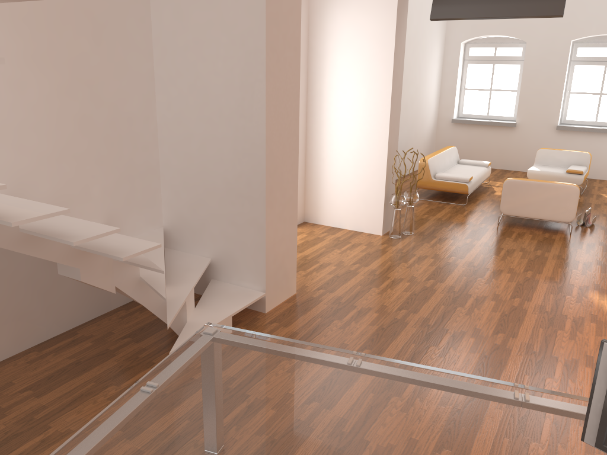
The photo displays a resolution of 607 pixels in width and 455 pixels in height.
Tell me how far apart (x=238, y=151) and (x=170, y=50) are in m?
1.01

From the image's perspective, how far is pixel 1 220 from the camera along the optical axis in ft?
7.85

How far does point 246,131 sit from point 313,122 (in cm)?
274

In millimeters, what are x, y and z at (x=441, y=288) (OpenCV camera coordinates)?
(1313, 579, 5009)

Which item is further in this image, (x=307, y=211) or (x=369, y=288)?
(x=307, y=211)

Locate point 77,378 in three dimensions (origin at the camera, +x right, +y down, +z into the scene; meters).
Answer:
(-1.47, 0.99, 3.44)

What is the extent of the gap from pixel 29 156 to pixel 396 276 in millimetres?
3408

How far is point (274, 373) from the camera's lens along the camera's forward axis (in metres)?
2.19

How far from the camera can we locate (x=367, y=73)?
6.17 metres

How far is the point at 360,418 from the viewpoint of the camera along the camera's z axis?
75.6 inches

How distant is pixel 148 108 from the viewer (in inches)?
173

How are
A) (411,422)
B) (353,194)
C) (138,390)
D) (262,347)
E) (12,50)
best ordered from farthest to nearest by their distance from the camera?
(353,194)
(12,50)
(262,347)
(138,390)
(411,422)

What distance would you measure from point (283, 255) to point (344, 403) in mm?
2571

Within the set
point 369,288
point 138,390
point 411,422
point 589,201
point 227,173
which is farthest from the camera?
point 589,201

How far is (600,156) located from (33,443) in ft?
35.5

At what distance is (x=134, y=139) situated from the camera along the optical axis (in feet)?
14.2

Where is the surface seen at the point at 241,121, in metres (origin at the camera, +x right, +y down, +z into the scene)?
(-0.48, -0.82, 4.07)

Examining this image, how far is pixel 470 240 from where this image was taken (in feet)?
21.2

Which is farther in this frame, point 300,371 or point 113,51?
point 113,51

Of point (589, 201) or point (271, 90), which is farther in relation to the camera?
point (589, 201)

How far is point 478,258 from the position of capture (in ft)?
19.1

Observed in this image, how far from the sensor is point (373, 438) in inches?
71.5

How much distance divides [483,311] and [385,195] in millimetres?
2298
